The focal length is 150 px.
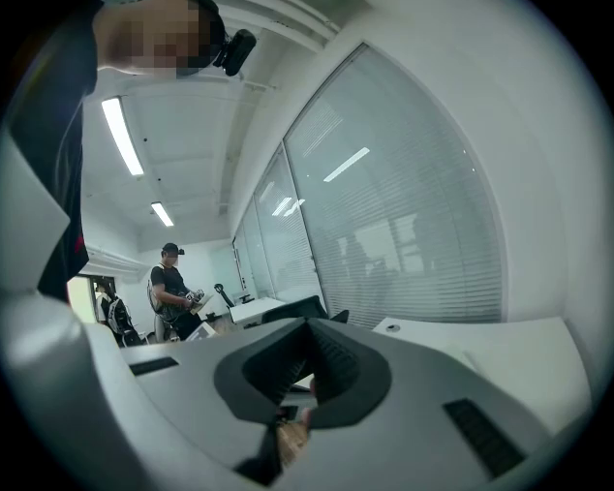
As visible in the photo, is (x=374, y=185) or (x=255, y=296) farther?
(x=255, y=296)

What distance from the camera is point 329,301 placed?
1072 millimetres

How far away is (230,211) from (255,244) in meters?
2.173

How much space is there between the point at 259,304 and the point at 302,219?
133.5 centimetres

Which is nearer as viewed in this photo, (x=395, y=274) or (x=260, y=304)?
(x=395, y=274)

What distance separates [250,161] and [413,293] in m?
2.538

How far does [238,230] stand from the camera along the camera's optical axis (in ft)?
11.171

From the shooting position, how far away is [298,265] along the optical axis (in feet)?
4.413

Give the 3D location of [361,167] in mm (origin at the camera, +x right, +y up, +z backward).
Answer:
(290, 418, -692)

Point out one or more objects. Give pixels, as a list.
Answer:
- person (172, 293)

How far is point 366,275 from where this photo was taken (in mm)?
784

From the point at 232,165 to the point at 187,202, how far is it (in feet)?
5.999

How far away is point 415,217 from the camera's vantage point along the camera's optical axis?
530 mm

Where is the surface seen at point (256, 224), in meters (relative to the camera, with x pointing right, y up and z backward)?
(-0.796, 0.334, -2.201)

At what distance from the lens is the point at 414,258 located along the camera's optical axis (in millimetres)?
562

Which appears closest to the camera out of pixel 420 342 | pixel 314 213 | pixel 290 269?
pixel 420 342

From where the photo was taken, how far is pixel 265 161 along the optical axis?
5.176 feet

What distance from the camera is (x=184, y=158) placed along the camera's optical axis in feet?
6.617
